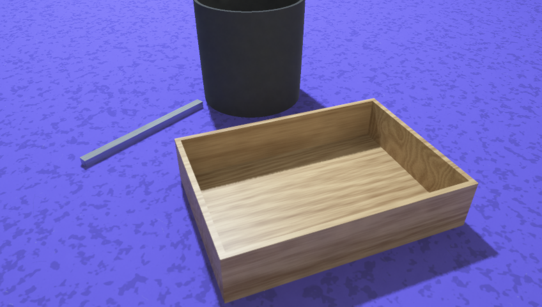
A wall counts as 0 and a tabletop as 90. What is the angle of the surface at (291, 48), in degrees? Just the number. 1
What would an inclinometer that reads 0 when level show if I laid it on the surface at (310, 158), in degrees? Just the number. 0
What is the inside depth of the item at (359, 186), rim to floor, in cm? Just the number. 3.9
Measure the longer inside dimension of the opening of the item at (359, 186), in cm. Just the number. 19.2
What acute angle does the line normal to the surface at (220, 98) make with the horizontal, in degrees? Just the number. 2
